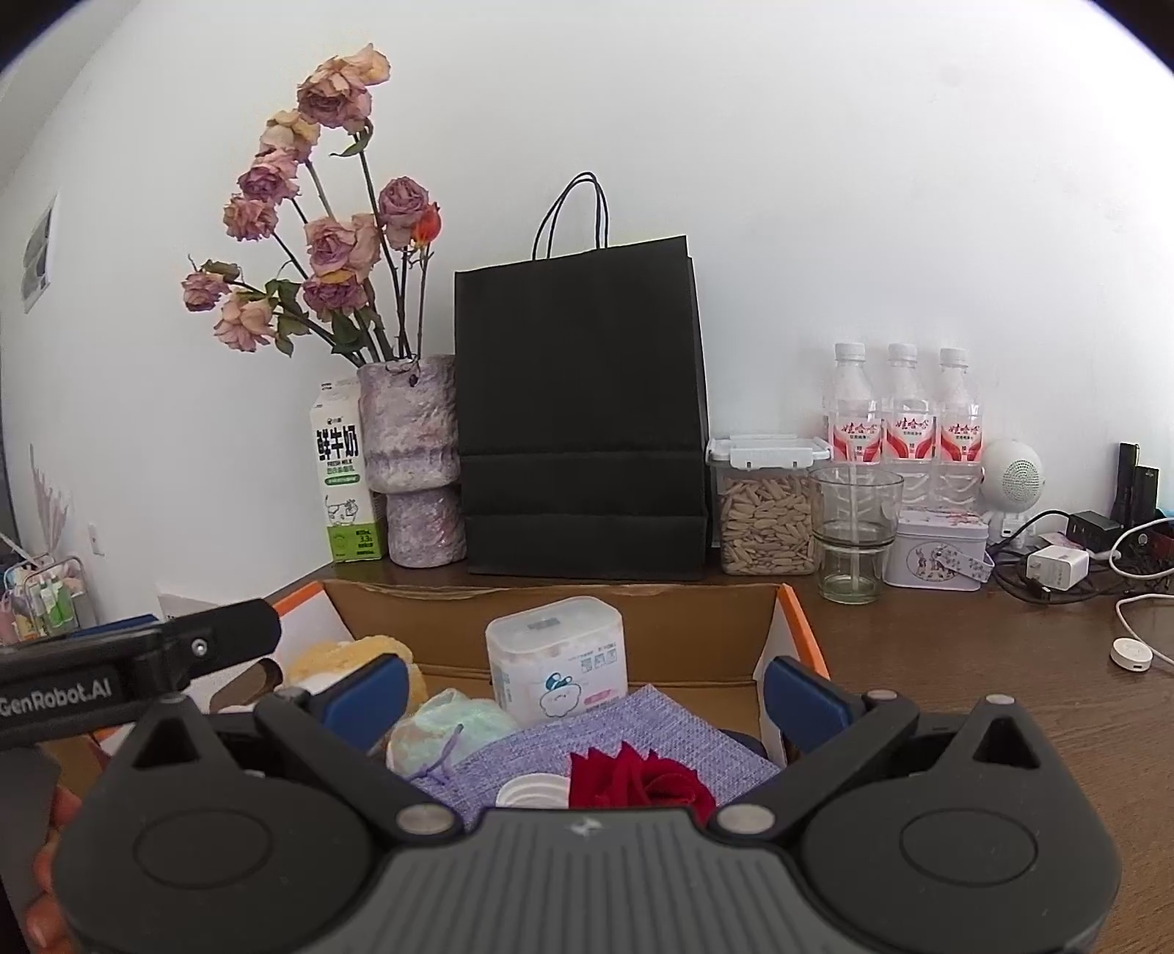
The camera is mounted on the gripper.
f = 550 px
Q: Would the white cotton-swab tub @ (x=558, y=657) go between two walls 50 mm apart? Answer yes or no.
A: No.
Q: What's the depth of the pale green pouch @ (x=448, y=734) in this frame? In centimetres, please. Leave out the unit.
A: 21.5
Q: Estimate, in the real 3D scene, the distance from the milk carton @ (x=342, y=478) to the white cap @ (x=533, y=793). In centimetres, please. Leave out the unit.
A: 55.5
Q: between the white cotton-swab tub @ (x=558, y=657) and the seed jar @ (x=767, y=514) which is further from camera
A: seed jar
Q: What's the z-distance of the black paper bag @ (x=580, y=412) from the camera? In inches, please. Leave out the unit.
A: 20.2
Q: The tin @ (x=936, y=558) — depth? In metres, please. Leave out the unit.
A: 0.426
